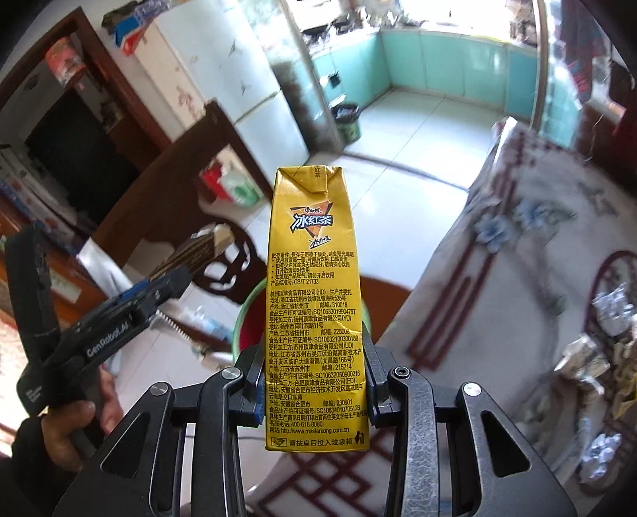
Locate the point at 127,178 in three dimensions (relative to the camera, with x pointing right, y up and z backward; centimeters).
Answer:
(-173.0, 76.2, -167.8)

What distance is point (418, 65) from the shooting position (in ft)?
5.61

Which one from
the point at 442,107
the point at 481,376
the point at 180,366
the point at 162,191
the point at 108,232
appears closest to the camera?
the point at 481,376

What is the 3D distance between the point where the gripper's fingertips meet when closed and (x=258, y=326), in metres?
0.38

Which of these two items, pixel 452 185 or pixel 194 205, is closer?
pixel 194 205

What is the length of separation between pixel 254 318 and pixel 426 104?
2.43 m

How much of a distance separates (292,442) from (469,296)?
0.885 feet

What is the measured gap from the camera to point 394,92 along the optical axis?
2125 mm

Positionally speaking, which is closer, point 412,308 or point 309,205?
point 309,205

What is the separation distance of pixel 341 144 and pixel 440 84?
1.42 meters

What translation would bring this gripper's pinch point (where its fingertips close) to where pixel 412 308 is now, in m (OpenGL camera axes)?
(0.119, -0.022, -0.150)

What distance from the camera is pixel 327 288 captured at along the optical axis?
91mm

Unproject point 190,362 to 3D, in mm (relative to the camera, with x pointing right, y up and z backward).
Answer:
(-707, -579, -1175)

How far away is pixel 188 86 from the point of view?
93.7 centimetres

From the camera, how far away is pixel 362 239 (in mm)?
1264

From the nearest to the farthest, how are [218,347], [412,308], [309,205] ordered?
[309,205], [412,308], [218,347]

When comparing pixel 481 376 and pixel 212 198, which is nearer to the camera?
pixel 481 376

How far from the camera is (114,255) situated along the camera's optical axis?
326mm

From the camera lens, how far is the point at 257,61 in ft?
3.49

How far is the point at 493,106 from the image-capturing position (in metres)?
1.52

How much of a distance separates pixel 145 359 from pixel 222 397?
5.760 ft

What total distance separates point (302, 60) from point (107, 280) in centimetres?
152.0

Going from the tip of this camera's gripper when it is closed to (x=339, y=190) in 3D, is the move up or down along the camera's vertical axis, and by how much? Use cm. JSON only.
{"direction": "up", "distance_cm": 6.9}

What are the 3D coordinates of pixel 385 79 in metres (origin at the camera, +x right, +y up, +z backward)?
(0.776, 1.971, -2.033)

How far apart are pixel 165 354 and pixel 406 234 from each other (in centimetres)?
158.1

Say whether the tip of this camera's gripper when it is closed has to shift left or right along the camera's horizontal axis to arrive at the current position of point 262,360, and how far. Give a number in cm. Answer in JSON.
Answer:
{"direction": "left", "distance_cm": 2.0}

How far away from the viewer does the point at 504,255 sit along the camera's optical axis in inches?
10.13
